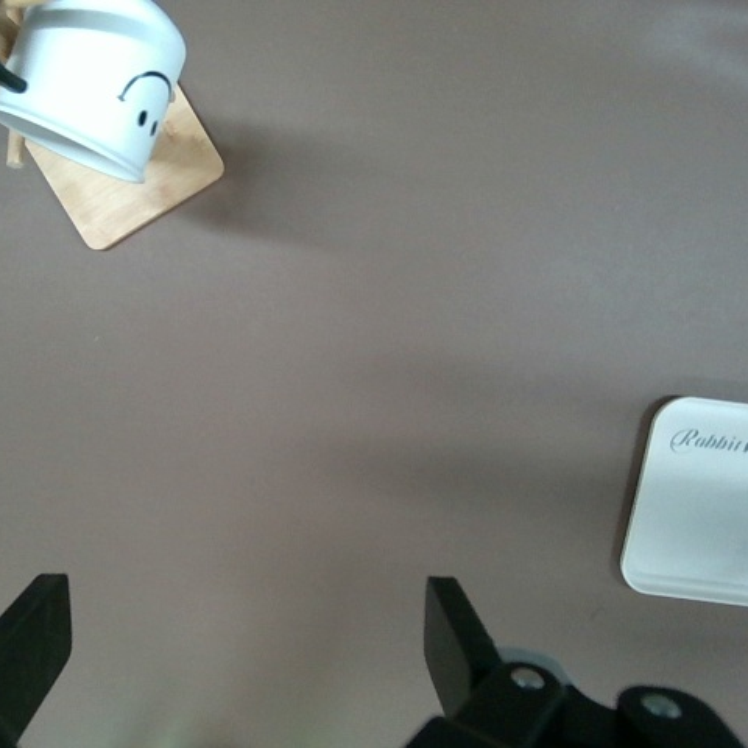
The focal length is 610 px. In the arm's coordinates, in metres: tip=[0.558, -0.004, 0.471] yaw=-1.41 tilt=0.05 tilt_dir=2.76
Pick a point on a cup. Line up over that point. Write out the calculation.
Cup: pixel (88, 78)
Spot straight below the gripper: (286, 382)
Gap right in the picture ≈ -0.087 m
Gap up in the picture ≈ 0.194 m
Picture right, in the arm's axes = (cos(yaw), sin(yaw)) = (cos(-1.41), sin(-1.41)) = (0.160, -0.987)
Picture up, in the arm's axes = (-sin(yaw), cos(yaw)) = (0.987, 0.160)
Move = gap right × picture right + gap up × picture up = -0.087 × (0.160, -0.987) + 0.194 × (0.987, 0.160) = (0.178, 0.117) m
Goal = tip + move = (0.558, -0.004) + (0.178, 0.117) = (0.736, 0.113) m
Length of the move = √(0.178² + 0.117²) = 0.213 m
Already lined up (within 0.02 m)? 0.213 ≥ 0.02, so no
